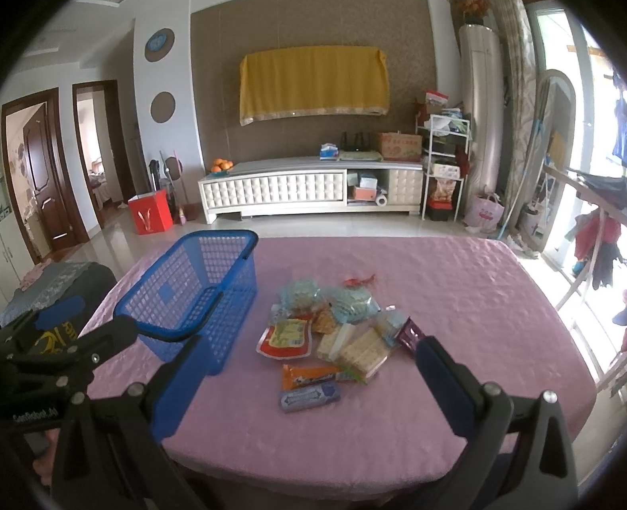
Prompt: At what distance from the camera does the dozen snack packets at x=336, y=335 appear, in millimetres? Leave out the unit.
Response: 373

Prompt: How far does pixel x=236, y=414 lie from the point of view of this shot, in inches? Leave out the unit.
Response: 10.5

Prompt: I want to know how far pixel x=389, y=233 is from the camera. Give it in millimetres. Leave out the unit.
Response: 1579

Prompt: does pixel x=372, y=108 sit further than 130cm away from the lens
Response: yes

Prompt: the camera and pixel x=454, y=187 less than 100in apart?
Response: yes

